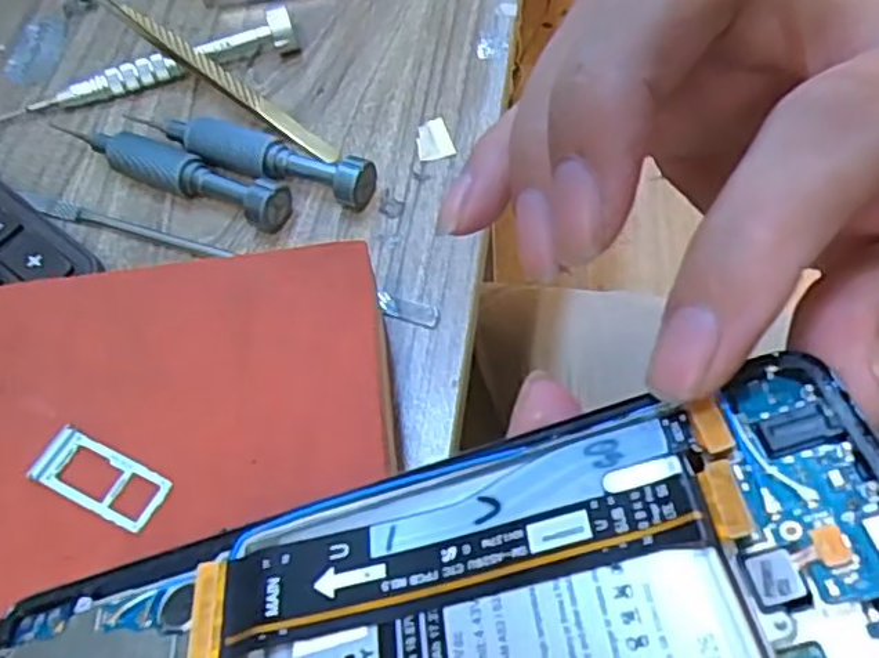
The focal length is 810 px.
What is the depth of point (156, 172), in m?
0.296
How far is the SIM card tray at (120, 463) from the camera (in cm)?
20.2
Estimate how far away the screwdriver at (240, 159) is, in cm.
30.4
